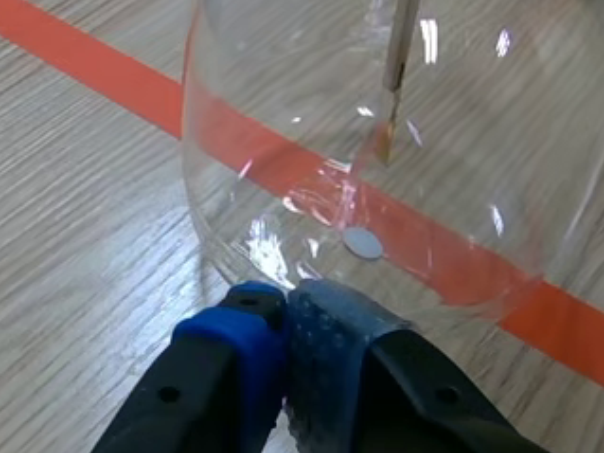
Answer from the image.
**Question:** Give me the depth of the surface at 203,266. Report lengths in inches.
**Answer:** 7.7 inches

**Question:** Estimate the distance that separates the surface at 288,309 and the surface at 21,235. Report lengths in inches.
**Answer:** 4.3 inches

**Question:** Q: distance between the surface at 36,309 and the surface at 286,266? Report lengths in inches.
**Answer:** 2.5 inches

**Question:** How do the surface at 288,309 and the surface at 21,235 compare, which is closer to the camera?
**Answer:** the surface at 288,309

